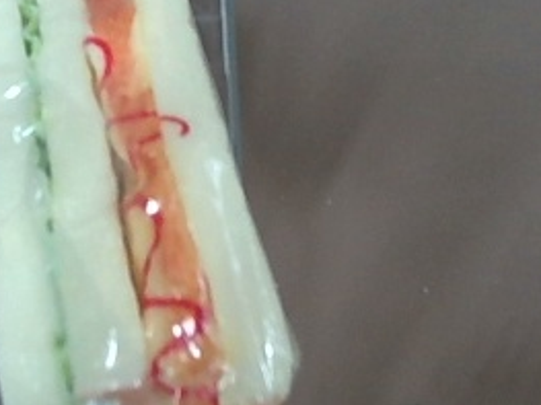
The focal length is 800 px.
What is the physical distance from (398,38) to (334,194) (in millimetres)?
81

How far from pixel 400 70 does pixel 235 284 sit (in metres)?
0.25

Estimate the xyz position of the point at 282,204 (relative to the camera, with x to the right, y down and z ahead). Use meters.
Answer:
(0.005, 0.001, 0.389)

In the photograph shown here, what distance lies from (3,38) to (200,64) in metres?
0.05

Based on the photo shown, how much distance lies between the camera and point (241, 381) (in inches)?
6.01

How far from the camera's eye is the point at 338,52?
0.38 meters

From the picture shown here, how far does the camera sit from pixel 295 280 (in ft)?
1.30

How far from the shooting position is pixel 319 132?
1.260ft

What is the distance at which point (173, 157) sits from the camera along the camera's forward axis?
0.528 ft

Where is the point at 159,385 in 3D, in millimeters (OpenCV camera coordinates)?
(-22, 36, 156)

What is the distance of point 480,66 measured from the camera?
388mm

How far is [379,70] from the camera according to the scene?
1.254ft

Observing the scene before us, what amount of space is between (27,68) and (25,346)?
0.06 metres

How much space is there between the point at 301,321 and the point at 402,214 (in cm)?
7.3

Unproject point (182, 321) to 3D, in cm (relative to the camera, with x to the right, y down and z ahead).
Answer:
(-1.7, 2.3, 15.2)

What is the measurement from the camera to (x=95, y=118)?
17.0cm

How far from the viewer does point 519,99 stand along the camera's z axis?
39.3cm

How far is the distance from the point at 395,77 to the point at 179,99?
234 millimetres
